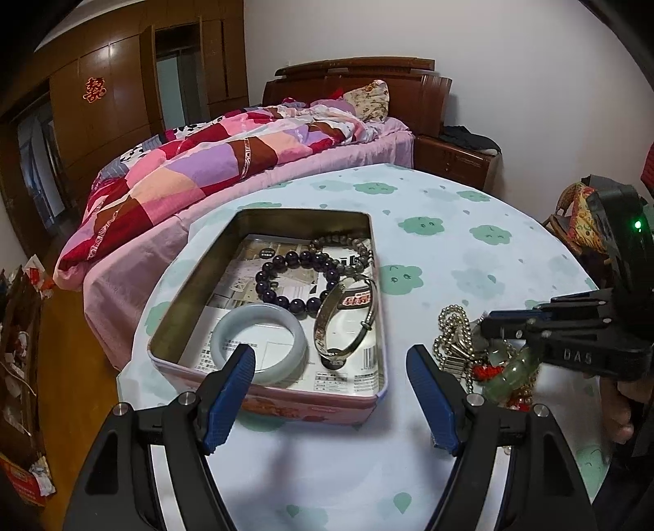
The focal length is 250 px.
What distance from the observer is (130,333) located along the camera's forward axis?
2.041 feet

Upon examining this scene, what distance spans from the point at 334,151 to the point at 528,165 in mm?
1380

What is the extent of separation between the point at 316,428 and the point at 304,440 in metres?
0.011

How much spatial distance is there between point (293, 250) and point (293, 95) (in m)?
2.462

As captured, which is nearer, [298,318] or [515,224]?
[298,318]

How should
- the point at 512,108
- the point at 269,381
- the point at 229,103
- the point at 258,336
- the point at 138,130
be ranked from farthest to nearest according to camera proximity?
1. the point at 229,103
2. the point at 138,130
3. the point at 512,108
4. the point at 258,336
5. the point at 269,381

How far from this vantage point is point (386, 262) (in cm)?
26.5

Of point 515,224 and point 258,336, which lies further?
point 515,224

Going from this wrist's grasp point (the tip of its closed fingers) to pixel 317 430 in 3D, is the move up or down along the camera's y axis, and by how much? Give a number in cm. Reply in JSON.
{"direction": "down", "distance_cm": 5.9}

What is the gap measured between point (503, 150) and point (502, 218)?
158.1 cm

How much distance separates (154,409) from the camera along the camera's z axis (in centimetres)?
6.5

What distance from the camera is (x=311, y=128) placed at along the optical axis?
43.82 inches

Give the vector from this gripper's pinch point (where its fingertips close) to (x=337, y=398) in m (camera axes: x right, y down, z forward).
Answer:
(0.004, 0.023, -0.015)

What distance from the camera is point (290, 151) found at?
0.950 m

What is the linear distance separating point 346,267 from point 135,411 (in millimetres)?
212

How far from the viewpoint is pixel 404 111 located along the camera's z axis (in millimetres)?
1411

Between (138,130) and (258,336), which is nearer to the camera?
(258,336)

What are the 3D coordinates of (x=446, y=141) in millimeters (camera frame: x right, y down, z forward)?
(764, -919, 1331)

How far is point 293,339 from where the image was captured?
7.48 inches

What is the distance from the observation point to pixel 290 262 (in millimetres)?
253

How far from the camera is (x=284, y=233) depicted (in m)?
0.284

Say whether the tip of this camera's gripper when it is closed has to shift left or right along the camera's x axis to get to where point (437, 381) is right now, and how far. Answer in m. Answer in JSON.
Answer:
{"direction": "right", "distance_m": 0.040}

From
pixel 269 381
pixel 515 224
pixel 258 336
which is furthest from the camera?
pixel 515 224

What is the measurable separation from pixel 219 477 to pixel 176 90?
422.8 centimetres

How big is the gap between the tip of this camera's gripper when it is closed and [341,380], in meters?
0.050

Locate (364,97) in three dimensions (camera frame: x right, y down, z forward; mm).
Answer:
(248, -1297, 1418)

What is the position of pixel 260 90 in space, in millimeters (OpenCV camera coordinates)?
(-901, -2483, 2470)
